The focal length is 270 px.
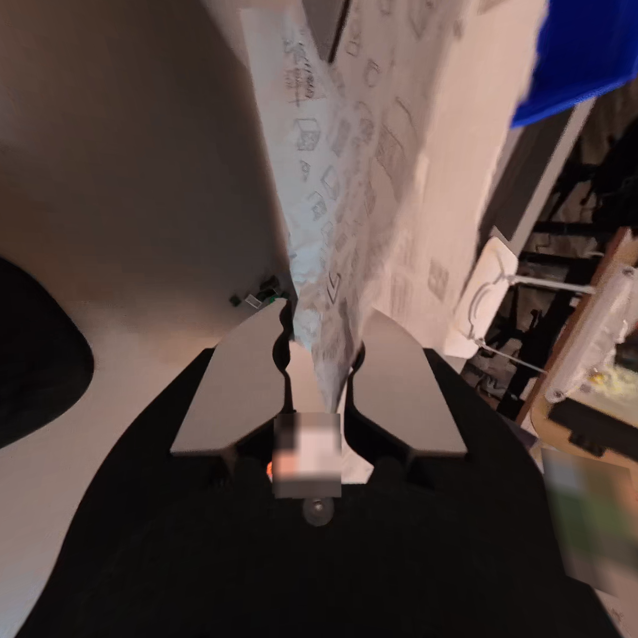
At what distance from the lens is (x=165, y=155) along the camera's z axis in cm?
18.2

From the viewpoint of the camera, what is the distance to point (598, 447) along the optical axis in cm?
37.9

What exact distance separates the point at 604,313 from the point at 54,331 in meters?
0.60

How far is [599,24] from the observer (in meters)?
0.32

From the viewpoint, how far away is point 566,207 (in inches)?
87.27

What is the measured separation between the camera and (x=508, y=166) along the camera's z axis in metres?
0.42

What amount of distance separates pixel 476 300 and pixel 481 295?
15 millimetres

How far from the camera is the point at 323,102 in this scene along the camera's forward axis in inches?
4.71

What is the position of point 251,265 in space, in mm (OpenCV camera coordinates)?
(-61, -48, 242)

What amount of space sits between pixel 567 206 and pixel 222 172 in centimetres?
304.0

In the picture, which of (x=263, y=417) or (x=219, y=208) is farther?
(x=219, y=208)

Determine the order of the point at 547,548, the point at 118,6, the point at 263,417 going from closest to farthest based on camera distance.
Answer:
the point at 547,548
the point at 263,417
the point at 118,6

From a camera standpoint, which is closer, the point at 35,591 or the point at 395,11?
the point at 395,11

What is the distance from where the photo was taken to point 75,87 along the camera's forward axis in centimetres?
15.0

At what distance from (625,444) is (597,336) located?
0.488ft

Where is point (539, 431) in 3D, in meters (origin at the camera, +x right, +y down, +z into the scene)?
(0.338, 0.172, 0.411)

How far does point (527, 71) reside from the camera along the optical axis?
68 mm
